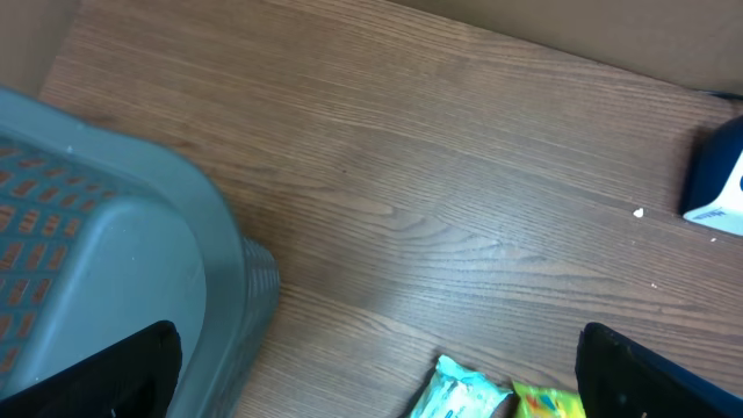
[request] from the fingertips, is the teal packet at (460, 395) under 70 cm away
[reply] yes
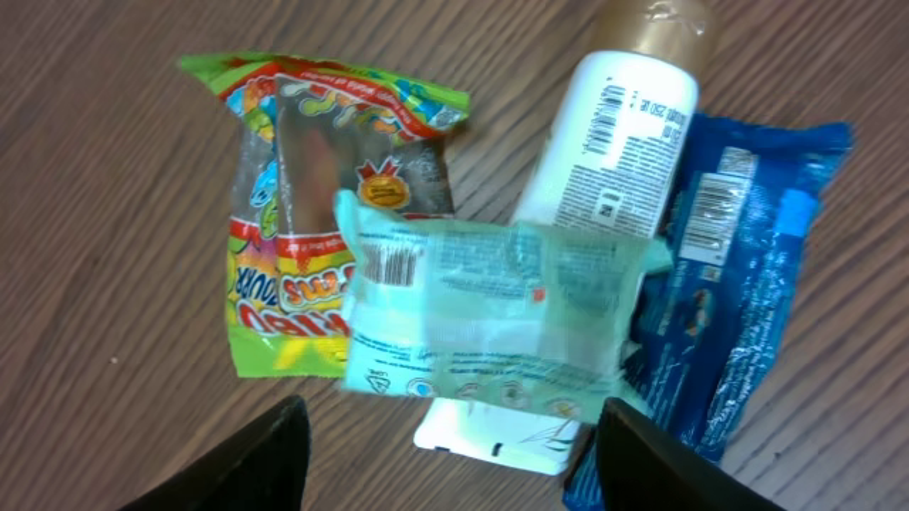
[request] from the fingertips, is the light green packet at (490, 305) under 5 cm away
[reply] no
